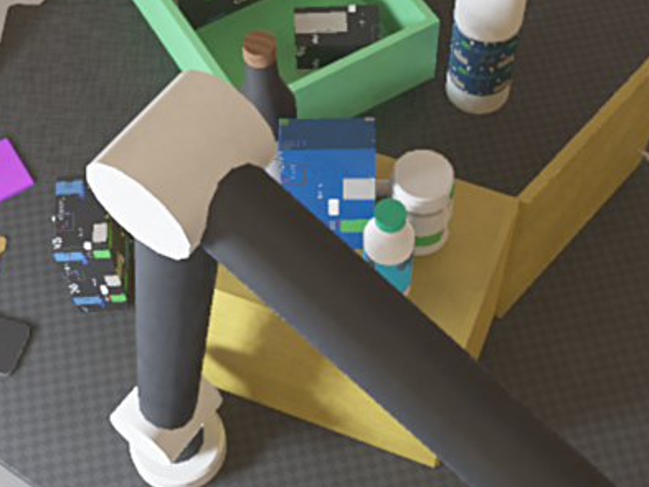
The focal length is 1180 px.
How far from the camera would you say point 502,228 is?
1.223 m

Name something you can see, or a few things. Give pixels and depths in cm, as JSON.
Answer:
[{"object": "box", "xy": [90, 248], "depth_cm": 135.6}, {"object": "bottle", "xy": [487, 22], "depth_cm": 146.9}]

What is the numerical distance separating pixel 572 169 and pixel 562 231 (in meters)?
0.172

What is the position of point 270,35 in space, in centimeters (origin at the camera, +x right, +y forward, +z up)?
(-4.9, 106.1, 18.8)

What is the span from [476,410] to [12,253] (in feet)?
3.138

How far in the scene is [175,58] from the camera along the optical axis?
1.679 meters

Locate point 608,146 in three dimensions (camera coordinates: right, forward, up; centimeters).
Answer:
(33.4, 137.3, 11.5)

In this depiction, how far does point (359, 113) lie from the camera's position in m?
1.634

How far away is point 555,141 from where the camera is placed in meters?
1.610

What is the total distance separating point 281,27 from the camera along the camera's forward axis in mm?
1713

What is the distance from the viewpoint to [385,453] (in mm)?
1392

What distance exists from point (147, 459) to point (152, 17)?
2.164 feet

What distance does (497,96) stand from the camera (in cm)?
161.1

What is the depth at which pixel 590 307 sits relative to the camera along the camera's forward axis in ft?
4.859
